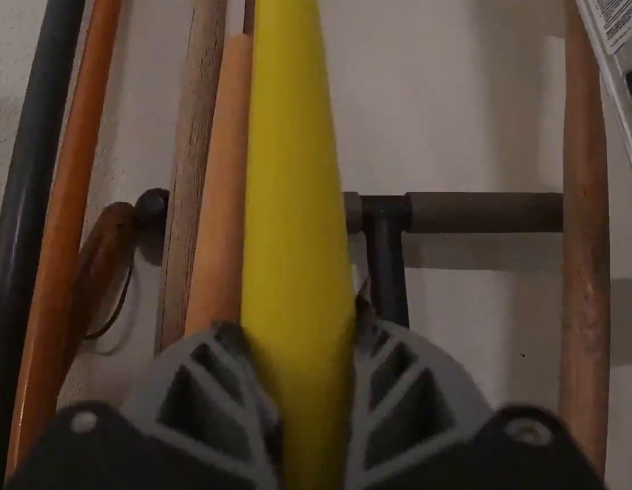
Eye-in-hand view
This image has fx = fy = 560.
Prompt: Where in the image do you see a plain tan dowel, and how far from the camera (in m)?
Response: (224, 174), 0.363 m

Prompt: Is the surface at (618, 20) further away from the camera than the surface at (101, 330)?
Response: Nope

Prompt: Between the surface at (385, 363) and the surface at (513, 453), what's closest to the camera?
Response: The surface at (513, 453)

